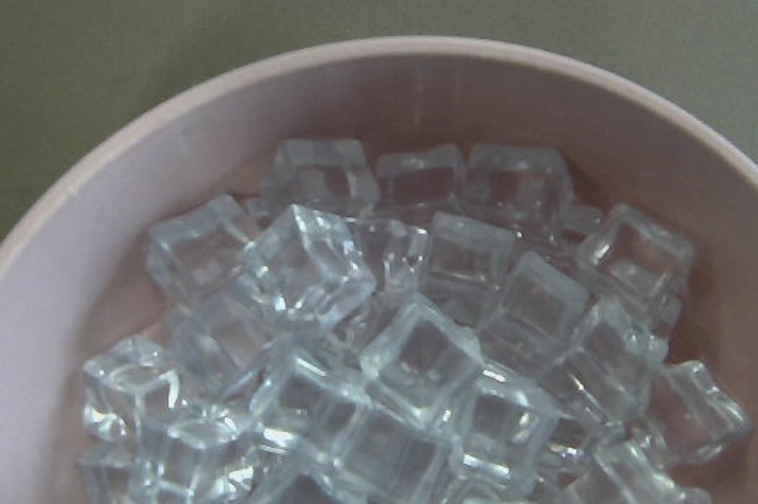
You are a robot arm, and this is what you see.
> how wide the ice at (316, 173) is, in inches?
0.7 inches
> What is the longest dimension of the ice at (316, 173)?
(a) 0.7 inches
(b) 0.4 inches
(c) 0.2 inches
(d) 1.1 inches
d
